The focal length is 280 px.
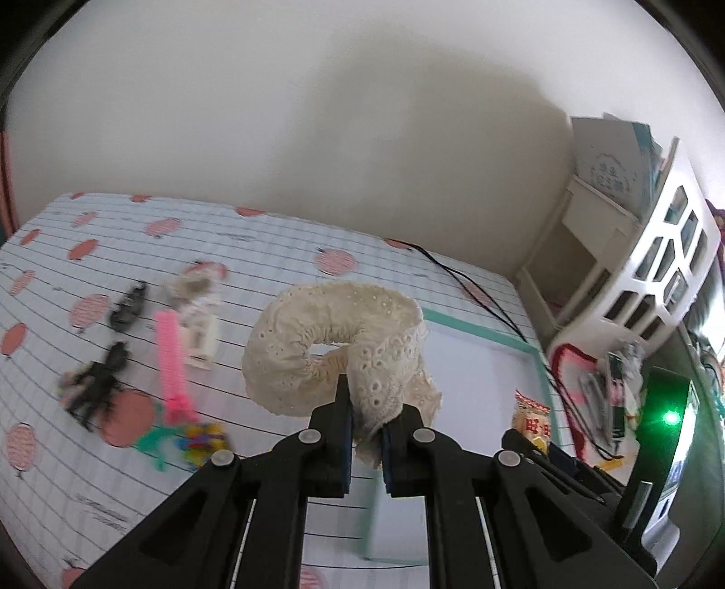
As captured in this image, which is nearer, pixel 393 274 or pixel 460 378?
pixel 460 378

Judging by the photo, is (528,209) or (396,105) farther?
(528,209)

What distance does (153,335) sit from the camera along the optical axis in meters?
0.25

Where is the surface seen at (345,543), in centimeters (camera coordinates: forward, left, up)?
(17.2, 1.3, -19.2)

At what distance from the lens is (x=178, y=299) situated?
27.0 centimetres

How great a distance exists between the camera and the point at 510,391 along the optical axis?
329 mm

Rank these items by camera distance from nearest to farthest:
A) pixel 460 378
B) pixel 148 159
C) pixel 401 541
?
pixel 401 541, pixel 460 378, pixel 148 159

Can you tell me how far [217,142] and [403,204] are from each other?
0.43m

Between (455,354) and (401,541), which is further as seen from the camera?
(455,354)

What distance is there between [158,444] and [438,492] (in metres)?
0.25

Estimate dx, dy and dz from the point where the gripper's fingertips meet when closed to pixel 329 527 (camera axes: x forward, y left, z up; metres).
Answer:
(0.049, 0.026, -0.144)

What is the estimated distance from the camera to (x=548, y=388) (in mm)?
309

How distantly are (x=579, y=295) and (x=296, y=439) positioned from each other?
553mm

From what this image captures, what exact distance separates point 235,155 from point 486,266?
0.64m

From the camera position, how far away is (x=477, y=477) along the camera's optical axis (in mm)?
64

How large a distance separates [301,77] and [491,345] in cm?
57.6

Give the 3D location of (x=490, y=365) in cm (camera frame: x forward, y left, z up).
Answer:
(35.2, -18.0, -7.4)

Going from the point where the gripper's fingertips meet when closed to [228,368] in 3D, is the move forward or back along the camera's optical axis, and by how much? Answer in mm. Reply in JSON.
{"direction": "forward", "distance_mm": 130}

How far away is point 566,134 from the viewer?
381mm

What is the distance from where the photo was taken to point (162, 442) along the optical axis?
0.604ft

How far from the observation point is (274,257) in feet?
1.32

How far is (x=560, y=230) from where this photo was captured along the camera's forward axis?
0.52 metres

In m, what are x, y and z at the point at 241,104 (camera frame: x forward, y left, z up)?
(0.406, 0.241, 0.417)

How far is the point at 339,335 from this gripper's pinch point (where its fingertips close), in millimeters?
29

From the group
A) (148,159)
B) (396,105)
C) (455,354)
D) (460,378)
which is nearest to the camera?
(460,378)

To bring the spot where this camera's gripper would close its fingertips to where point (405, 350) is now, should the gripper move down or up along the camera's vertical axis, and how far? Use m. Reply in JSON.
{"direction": "up", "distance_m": 0.021}

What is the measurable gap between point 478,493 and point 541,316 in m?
0.57
